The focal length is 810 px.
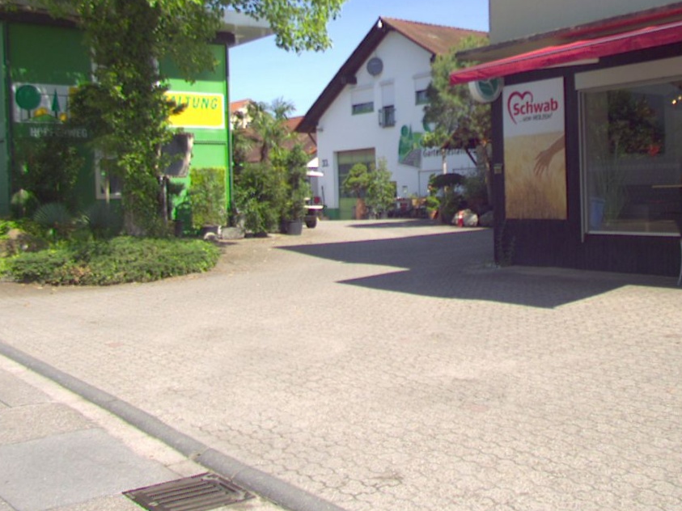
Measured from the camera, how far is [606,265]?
1209 cm

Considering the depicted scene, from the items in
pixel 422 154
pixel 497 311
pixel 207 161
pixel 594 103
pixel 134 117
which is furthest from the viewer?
pixel 422 154

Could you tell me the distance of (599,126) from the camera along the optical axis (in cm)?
1263

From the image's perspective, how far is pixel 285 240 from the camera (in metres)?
19.9

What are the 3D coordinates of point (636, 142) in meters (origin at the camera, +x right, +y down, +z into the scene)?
(5.03, -1.86, 13.39)

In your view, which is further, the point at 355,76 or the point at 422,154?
the point at 355,76

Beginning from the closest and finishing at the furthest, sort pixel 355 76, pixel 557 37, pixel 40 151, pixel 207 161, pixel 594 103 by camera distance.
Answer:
pixel 557 37 < pixel 594 103 < pixel 40 151 < pixel 207 161 < pixel 355 76

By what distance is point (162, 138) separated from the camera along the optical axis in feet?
51.0

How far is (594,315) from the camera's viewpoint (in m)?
8.04

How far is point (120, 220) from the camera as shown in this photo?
15142 mm

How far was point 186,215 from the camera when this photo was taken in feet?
74.0

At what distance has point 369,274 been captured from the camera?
12623 millimetres

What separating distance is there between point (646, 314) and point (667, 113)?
7249mm

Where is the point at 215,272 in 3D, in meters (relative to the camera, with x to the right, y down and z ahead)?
(-2.09, 0.27, 13.77)

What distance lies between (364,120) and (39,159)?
25.6 m

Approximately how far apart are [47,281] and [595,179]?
894 cm

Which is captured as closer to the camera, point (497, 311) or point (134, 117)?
point (497, 311)

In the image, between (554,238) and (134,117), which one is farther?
(134,117)

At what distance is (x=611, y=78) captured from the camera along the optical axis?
1200 cm

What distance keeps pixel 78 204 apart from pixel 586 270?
12.9 m

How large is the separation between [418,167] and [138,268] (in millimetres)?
26725

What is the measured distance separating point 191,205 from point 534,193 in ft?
38.6

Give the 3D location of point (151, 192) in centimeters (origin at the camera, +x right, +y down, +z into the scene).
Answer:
(-350, -115, 1521)
